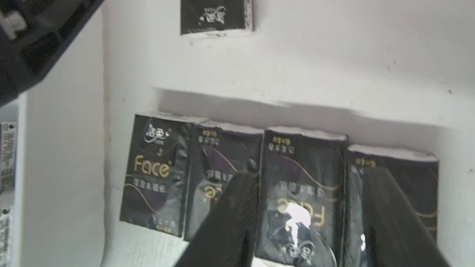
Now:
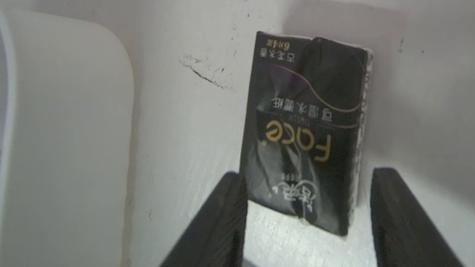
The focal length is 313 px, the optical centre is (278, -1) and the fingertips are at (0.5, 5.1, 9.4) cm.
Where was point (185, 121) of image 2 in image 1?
[143, 27]
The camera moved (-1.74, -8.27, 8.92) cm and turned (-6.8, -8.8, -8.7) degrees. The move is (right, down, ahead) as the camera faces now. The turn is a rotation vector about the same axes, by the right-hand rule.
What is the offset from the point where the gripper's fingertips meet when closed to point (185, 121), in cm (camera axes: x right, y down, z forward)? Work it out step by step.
Match in image 1: (143, 27)
Lens distortion: small
With the camera's turn undone = (143, 27) rotated by (6.8, 8.8, 8.7) degrees = (197, -27)
Disparity in y = -27 - 121 = -148 px
Pixels from centre = -27 - (-1) = -26 px
Depth = (focal length * move down - pixels from centre * move ahead) / disparity = (313 * (-8.27) - (-26) * 8.92) / (-148) = (-2588.51 - (-231.92)) / (-148) = -2356.59 / (-148) = 15.9 cm
Right of the camera: about -4.8 cm
Down from the camera: about 5.8 cm
Offset = (right, down, depth) - fingertips = (-4.8, 5.8, 15.9) - (0.5, 5.1, 9.4) = (-5.3, 0.7, 6.5) cm
Is that point where the fingertips would close? no
